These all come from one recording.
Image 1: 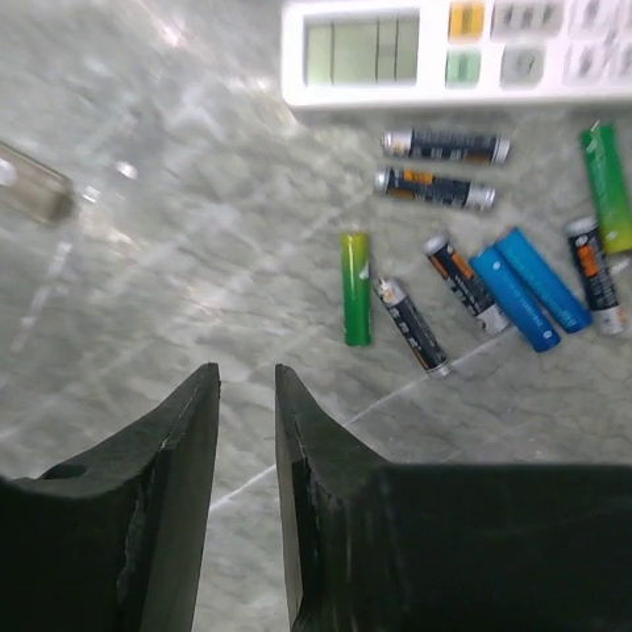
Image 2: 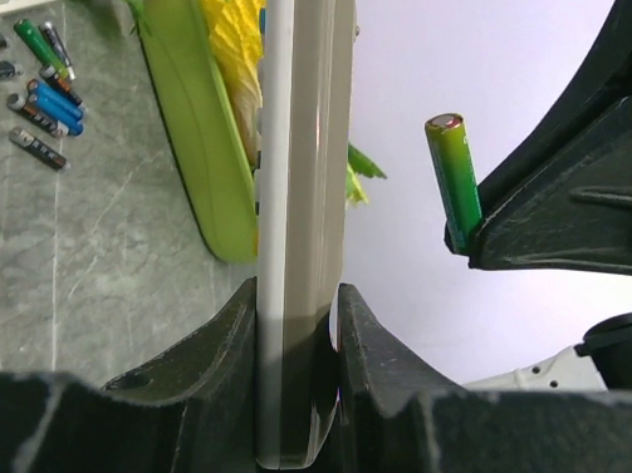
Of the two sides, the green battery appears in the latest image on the right.
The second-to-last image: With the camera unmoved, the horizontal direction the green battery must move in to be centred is left.
